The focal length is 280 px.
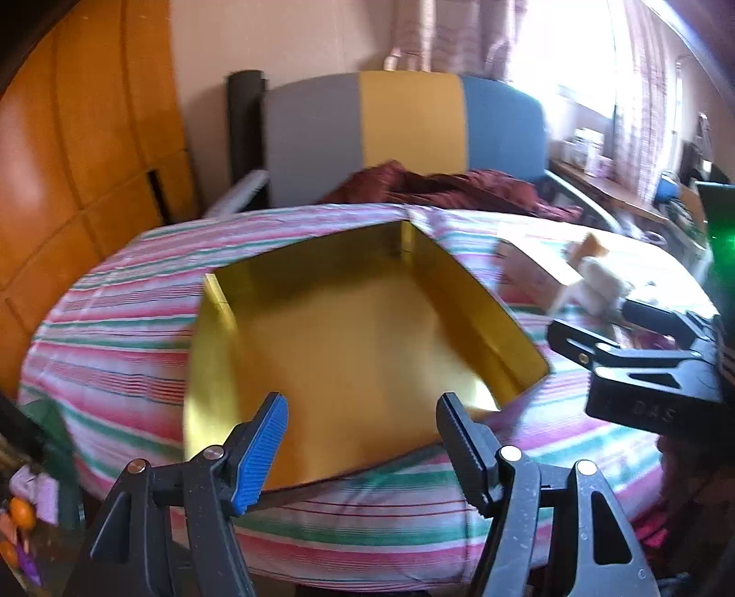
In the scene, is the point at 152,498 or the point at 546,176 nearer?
the point at 152,498

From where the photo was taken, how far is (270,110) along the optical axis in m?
0.817

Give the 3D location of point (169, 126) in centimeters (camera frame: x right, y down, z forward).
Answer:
(-88.8, -90.0, 84.3)

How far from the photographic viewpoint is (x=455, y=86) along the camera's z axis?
2.411 ft

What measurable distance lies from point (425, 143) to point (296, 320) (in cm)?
89.3

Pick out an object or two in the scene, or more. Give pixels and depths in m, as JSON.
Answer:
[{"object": "empty gold tin box", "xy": [349, 350], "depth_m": 0.285}]

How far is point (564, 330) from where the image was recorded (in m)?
0.131

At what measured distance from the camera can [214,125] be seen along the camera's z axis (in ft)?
3.282

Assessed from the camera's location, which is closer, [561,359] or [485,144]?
[561,359]

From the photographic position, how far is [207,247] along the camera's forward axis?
1.568ft

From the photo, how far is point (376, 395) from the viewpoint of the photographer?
246 mm

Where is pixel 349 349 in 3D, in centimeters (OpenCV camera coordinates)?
(-1.2, 2.9, 28.6)

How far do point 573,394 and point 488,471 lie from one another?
0.757ft

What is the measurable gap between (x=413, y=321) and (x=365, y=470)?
185 millimetres

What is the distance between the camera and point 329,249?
1.192 feet

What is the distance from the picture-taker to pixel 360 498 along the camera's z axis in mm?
179

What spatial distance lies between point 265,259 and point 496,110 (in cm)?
105.3

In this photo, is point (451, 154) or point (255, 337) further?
point (451, 154)
